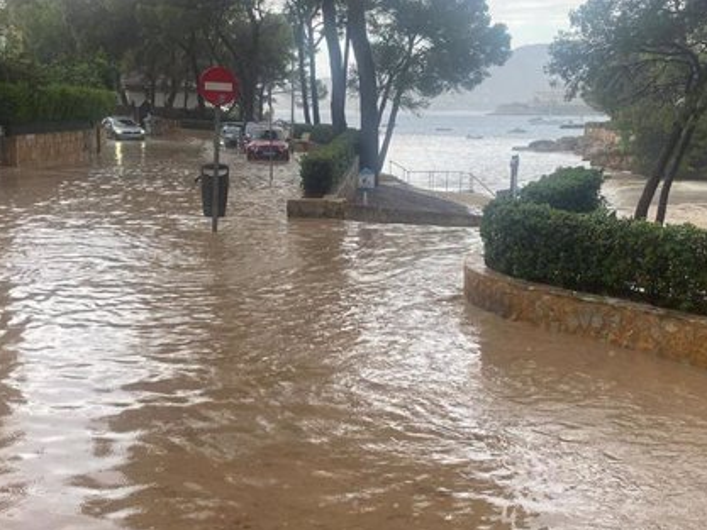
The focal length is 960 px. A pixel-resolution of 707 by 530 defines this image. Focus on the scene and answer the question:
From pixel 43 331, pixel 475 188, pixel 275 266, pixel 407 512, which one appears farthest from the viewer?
pixel 475 188

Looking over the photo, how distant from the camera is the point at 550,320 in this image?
28.1ft

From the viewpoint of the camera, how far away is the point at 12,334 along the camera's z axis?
7966 mm

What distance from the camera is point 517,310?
29.3ft

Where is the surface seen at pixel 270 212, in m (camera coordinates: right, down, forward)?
(-1.58, -1.00, 18.25)

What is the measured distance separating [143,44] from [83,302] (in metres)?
52.0

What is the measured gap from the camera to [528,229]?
901cm

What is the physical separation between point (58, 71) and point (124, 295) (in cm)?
3011

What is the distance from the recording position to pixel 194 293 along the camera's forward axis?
32.7 feet

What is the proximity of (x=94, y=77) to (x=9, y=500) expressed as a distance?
40693mm

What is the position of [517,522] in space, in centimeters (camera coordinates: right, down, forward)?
(79, 123, 459)

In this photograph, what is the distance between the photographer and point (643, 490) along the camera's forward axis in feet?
16.4

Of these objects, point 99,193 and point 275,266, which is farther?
point 99,193

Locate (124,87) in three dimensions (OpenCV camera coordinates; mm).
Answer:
(-18285, -14217, 76629)

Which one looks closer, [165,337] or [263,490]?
[263,490]

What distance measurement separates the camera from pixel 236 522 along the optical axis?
4468 mm

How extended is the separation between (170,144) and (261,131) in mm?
10538

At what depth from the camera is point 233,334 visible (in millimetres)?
8192

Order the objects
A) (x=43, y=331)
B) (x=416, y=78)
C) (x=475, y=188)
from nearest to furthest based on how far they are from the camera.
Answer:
(x=43, y=331) < (x=416, y=78) < (x=475, y=188)

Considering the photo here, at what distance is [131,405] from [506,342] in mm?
3391

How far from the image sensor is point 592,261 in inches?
334

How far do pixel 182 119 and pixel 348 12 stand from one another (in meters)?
44.0

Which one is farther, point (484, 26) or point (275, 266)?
point (484, 26)
